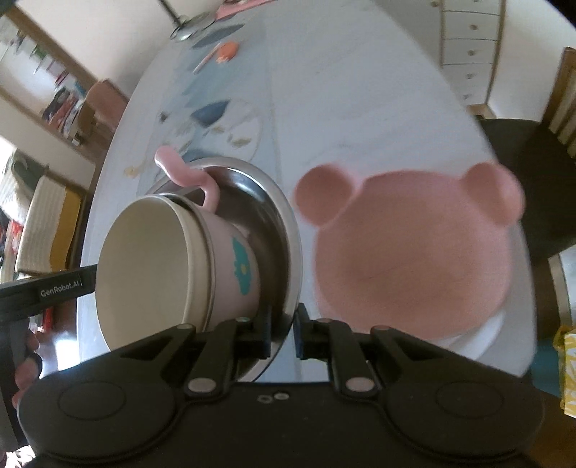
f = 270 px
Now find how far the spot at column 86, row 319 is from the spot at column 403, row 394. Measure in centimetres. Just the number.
56.3
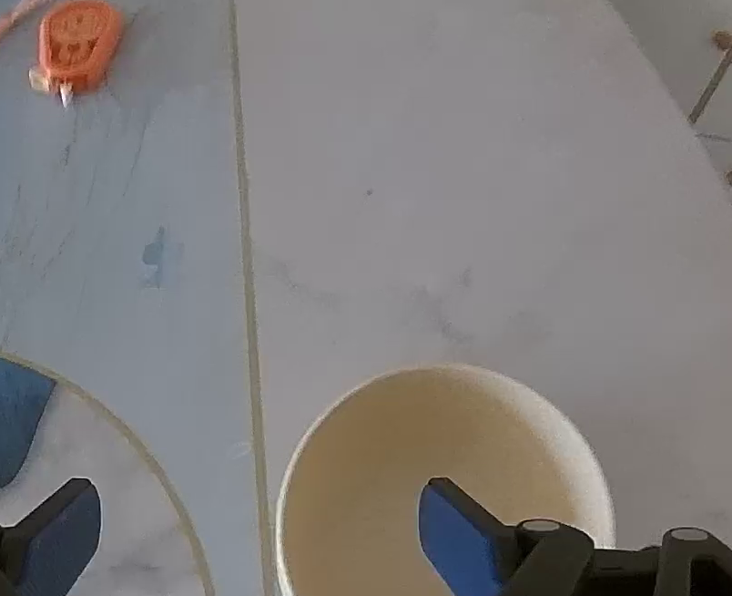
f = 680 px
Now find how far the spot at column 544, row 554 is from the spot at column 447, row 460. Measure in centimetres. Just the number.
14.0
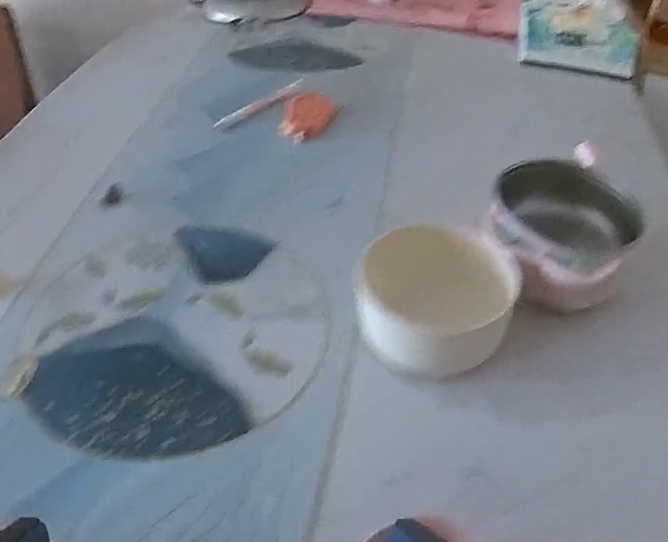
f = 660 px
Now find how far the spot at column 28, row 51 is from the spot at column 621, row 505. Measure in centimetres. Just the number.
147.6
